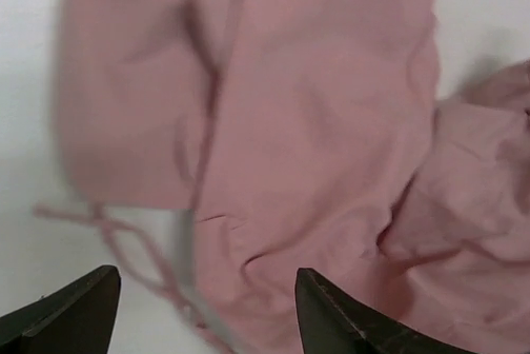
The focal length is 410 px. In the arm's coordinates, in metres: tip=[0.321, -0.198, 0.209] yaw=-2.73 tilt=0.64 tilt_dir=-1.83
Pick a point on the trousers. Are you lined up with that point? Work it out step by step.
Trousers: pixel (312, 152)
Spot straight below the gripper: (113, 165)
Error right in the image ≈ 0.154 m
Error up in the image ≈ 0.001 m
Image right, in the arm's axes = (cos(yaw), sin(yaw)) = (cos(-2.73), sin(-2.73)) = (-0.916, -0.400)
Image up, in the arm's axes = (-sin(yaw), cos(yaw)) = (0.400, -0.916)
Move = error right * image right + error up * image up = 0.154 * (-0.916, -0.400) + 0.001 * (0.400, -0.916) = (-0.141, -0.063) m
New position = tip + move = (0.321, -0.198) + (-0.141, -0.063) = (0.180, -0.261) m
Length of the move = sqrt((-0.141)^2 + (-0.063)^2) = 0.154 m
Lined up (within 0.02 m)? 0.154 >= 0.02, so no
